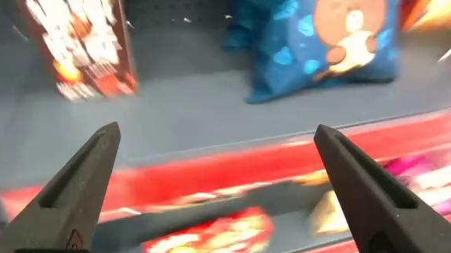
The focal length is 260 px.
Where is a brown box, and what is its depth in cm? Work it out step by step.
Position in the image: (78, 27)
Edges: (41, 51), (128, 40)
Size in pixels = sqrt((128 - 41)**2 + (51 - 40)**2) = 88 px
Real size ~ 9.1 cm
Distance from the camera = focal length * real size / size in pixels = 260 * 9.1 / 88 = 26.9 cm
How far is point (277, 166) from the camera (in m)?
0.264
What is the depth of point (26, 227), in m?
0.068
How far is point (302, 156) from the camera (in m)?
0.268
